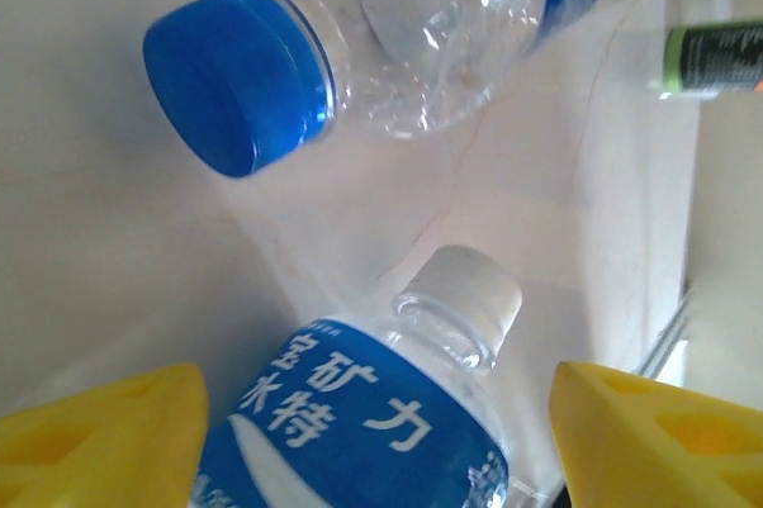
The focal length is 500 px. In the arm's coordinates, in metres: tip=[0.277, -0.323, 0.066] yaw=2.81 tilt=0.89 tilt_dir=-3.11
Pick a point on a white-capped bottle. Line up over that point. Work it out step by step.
White-capped bottle: pixel (382, 438)
Going straight down, the gripper lands at: (366, 383)
Gap right in the image ≈ -0.004 m
Gap up in the image ≈ -0.007 m
Image right, in the arm's axes = (cos(yaw), sin(yaw)) = (cos(2.81), sin(2.81)) = (-0.946, 0.326)
Image up, in the arm's axes = (-sin(yaw), cos(yaw)) = (-0.326, -0.946)
Move = gap right * image right + gap up * image up = -0.004 * (-0.946, 0.326) + (-0.007) * (-0.326, -0.946) = (0.006, 0.005) m
New position = tip + move = (0.277, -0.323) + (0.006, 0.005) = (0.283, -0.318) m
Length of the move = sqrt(0.006^2 + 0.005^2) = 0.008 m
Lined up before the move (within 0.02 m)? 0.008 < 0.02, so yes
